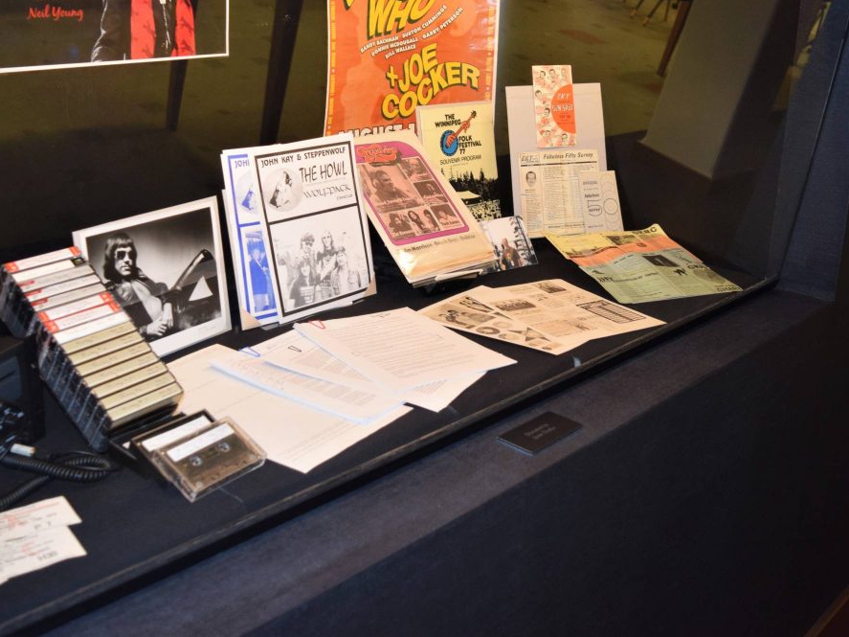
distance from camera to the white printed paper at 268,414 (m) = 1.86
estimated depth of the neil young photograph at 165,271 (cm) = 196
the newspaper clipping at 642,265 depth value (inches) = 97
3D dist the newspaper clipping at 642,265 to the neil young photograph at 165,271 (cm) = 90
